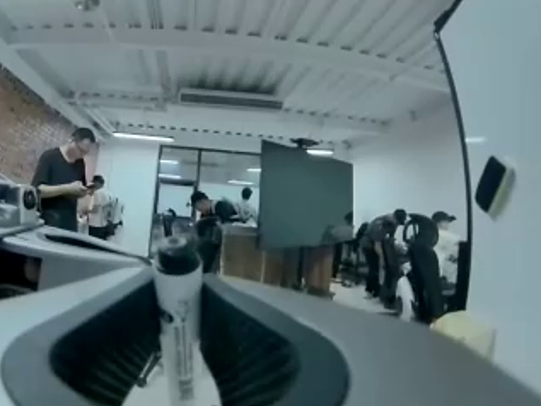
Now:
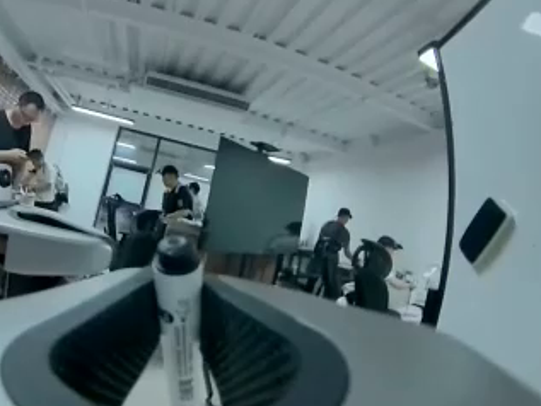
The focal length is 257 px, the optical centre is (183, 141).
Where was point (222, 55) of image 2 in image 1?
[248, 61]
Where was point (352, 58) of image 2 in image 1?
[373, 41]
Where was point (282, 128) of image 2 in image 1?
[319, 120]
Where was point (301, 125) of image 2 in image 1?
[337, 114]
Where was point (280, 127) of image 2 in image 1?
[317, 119]
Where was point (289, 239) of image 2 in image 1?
[345, 228]
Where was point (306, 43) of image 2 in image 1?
[326, 35]
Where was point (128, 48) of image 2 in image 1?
[159, 71]
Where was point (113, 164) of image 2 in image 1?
[160, 181]
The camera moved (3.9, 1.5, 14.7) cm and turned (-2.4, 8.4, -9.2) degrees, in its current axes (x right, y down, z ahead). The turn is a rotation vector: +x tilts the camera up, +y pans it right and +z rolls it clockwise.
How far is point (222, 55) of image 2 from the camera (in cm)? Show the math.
Match in image 1: (248, 61)
Lens distortion: small
Without the rotation = (248, 61) rotated by (2.4, -8.4, 9.2) degrees = (222, 60)
Parallax in y = 60 − 55 = 5 px, too small to triangulate
Depth by eye ≈ 283.9 cm
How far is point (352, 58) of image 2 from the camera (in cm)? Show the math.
Match in image 1: (373, 41)
Lens distortion: too large to triangulate
Depth by eye ≈ 231.1 cm
